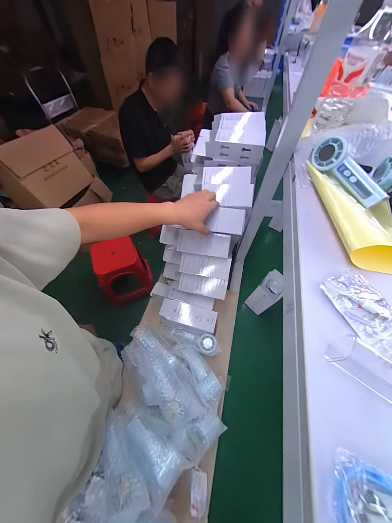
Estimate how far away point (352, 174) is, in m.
0.307
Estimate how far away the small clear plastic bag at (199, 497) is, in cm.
43.1
